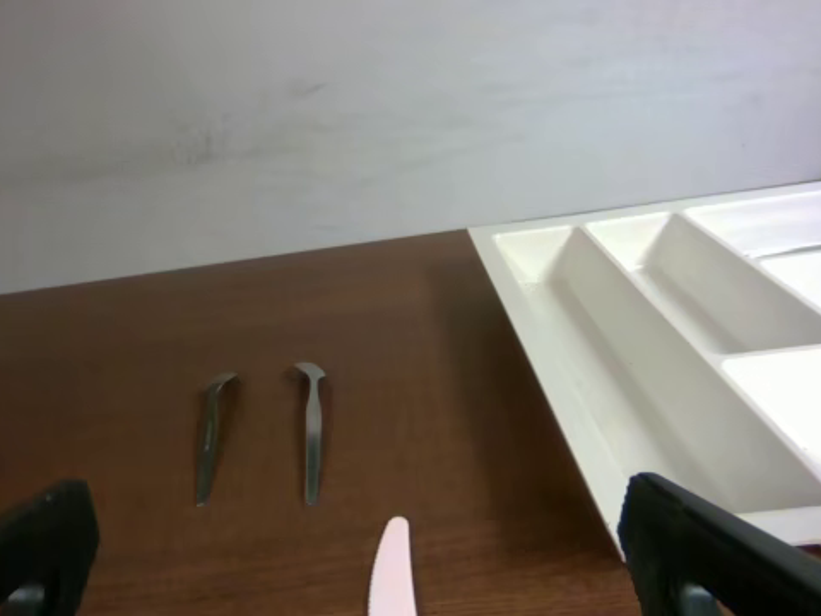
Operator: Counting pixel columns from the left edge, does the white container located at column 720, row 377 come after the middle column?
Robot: yes
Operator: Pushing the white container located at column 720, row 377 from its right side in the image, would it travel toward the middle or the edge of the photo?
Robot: the middle
